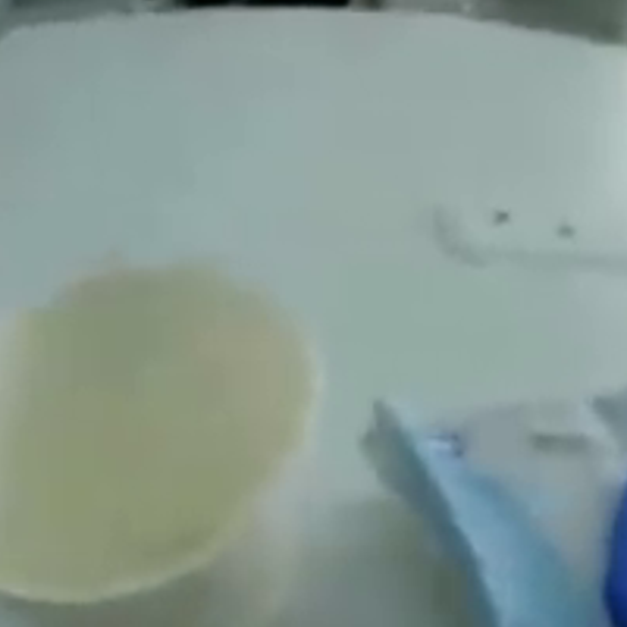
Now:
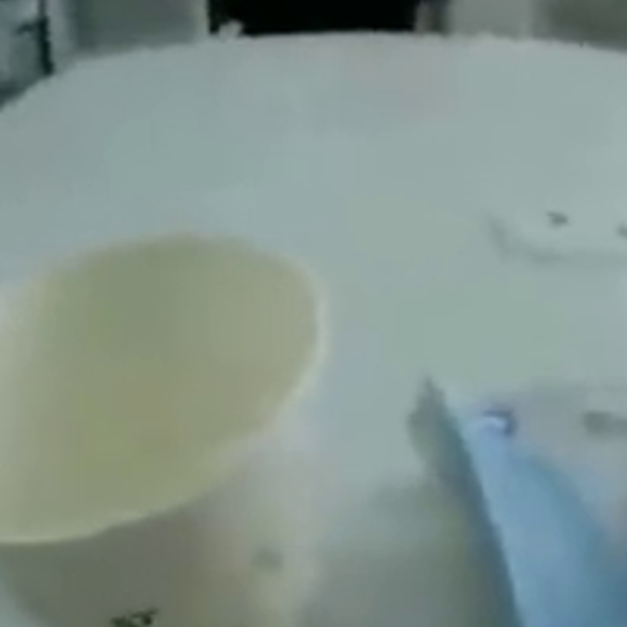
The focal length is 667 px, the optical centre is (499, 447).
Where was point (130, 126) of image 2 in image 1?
[73, 106]
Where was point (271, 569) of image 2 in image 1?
[262, 592]
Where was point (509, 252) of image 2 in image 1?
[457, 250]
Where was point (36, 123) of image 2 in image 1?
out of view
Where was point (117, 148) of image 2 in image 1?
[61, 130]
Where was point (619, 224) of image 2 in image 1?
[559, 222]
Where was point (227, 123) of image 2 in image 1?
[172, 105]
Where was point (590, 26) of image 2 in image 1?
[532, 3]
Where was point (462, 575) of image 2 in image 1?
[426, 581]
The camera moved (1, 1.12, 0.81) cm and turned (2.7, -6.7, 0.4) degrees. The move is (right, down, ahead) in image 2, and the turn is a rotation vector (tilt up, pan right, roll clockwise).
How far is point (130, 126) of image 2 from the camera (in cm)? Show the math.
Same point in image 1: (73, 106)
Lens distortion: too large to triangulate
Depth ≈ 39.5 cm
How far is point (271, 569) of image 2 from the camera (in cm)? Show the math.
Same point in image 1: (262, 592)
Lens distortion: too large to triangulate
Depth ≈ 10.2 cm
